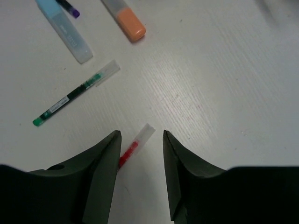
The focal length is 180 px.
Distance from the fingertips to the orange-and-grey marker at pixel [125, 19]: 7.1 in.
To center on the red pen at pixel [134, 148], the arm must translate left.
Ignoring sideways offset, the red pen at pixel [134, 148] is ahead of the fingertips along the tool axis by 1.6 in.
